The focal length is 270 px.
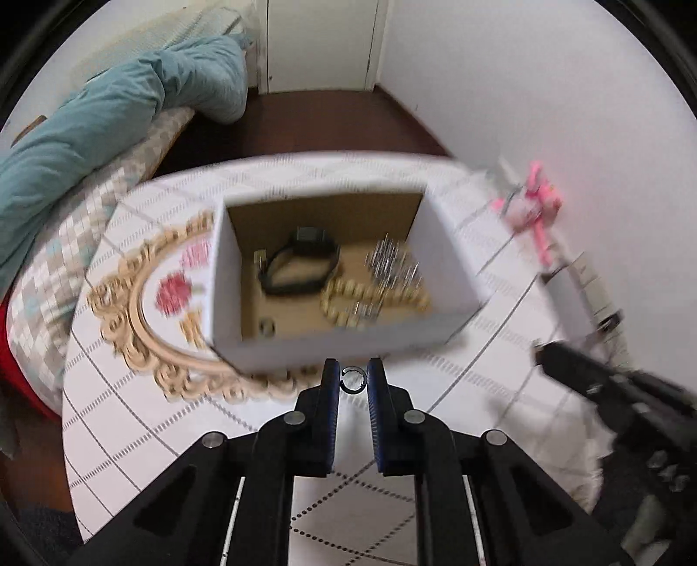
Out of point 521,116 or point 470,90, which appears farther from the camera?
point 470,90

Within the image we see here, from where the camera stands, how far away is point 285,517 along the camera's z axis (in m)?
0.045

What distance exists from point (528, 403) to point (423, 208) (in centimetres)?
21.0

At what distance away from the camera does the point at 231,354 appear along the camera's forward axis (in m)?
0.147

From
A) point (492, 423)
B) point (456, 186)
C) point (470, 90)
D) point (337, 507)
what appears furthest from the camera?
point (470, 90)

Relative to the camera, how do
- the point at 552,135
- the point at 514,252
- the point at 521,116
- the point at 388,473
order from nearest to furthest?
1. the point at 388,473
2. the point at 514,252
3. the point at 552,135
4. the point at 521,116

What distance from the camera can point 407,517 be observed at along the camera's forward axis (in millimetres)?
145

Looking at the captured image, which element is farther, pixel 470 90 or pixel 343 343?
pixel 470 90

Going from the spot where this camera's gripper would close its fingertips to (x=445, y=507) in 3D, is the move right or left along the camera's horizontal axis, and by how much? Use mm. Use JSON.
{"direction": "right", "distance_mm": 23}

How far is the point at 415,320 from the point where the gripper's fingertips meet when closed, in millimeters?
50

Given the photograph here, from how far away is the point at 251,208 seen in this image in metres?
0.196

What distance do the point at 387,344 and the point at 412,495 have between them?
120 millimetres

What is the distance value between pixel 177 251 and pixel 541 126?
3.186 ft

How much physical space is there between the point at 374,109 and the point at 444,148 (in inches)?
28.15

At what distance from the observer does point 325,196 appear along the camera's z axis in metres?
0.205

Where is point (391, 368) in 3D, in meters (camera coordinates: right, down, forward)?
(0.032, 0.057, 0.206)

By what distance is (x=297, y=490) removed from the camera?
151mm

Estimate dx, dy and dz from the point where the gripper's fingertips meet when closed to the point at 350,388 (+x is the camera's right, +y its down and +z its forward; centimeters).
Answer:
(-0.1, 3.5, 6.4)

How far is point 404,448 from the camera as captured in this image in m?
0.069

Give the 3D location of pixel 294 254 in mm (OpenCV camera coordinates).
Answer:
(-54, -39, 248)

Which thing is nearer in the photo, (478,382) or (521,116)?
(478,382)

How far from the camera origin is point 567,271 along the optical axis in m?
0.618

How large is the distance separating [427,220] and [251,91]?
2.186 m

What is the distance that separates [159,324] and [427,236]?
25.8cm

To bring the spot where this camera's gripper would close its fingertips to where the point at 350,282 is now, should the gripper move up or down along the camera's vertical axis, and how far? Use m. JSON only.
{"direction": "up", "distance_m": 0.047}

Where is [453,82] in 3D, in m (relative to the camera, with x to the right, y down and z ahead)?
(0.474, -0.993, 0.879)

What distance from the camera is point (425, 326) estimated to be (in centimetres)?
17.1
